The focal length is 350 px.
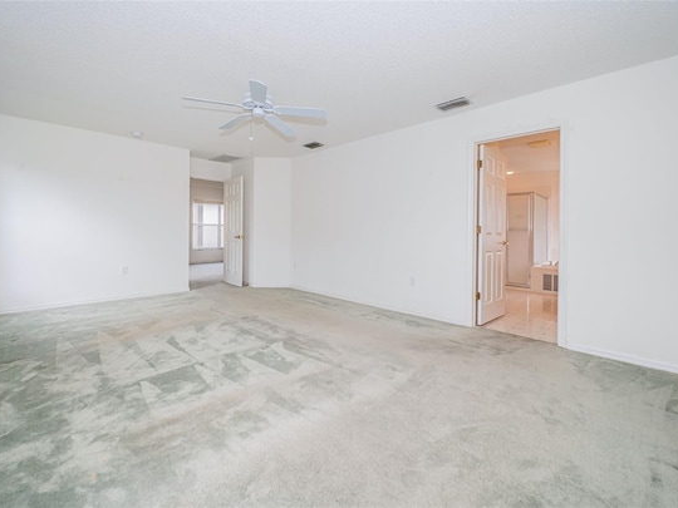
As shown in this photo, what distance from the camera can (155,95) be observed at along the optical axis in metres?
3.48

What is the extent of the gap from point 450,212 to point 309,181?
279 cm

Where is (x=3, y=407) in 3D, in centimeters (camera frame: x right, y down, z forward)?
(-204, 93, 204)

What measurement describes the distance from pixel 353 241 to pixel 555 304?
3.18 m

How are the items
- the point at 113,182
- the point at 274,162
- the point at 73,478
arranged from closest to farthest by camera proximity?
the point at 73,478, the point at 113,182, the point at 274,162

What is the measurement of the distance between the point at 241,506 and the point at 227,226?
607 centimetres

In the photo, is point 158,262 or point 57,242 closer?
point 57,242

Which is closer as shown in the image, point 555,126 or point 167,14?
point 167,14

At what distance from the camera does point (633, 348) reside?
2.96m

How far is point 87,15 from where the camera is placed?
221 centimetres

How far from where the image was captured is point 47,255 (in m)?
4.51

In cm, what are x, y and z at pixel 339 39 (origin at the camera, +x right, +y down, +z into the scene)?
(0, -154, 248)

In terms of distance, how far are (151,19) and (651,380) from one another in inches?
171

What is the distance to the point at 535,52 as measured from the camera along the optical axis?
268 cm

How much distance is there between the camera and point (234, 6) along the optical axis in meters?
2.13

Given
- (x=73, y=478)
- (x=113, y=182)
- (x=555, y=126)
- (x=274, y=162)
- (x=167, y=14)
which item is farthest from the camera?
(x=274, y=162)

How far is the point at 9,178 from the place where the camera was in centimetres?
420

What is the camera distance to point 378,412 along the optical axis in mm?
2084

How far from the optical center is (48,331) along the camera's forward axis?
352cm

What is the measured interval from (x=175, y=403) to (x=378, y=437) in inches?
50.2

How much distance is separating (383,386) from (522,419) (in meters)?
0.85

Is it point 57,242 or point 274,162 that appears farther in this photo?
point 274,162

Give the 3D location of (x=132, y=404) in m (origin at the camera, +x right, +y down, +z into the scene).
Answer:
(-1.28, 0.93, 2.10)
